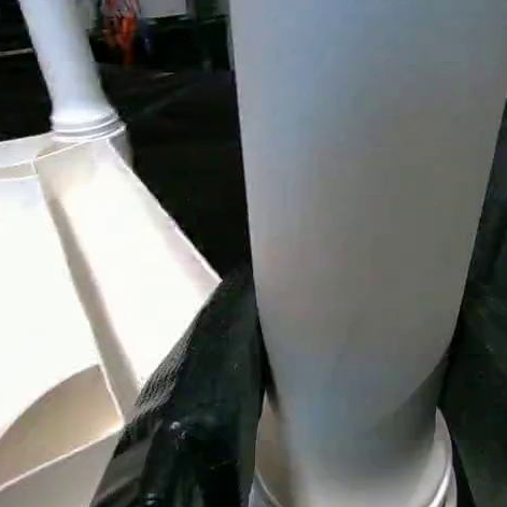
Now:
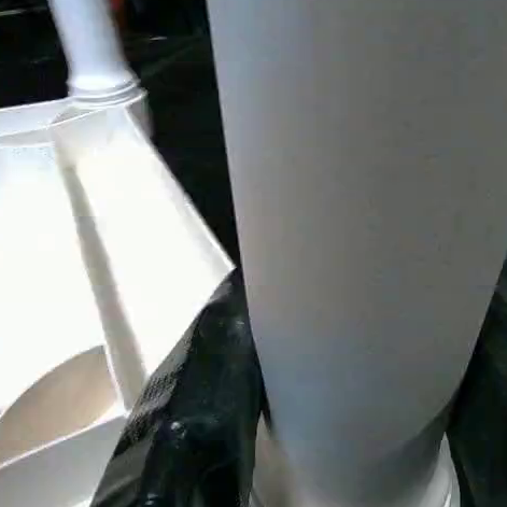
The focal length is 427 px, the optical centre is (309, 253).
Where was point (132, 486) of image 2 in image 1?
on the gripper
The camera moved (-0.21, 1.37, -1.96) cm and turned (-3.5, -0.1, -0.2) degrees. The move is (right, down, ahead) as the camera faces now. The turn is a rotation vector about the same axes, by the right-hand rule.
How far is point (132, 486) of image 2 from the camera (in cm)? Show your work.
Match in image 1: it moves with the camera, so can't triangulate
Estimated depth ≈ 4.8 cm
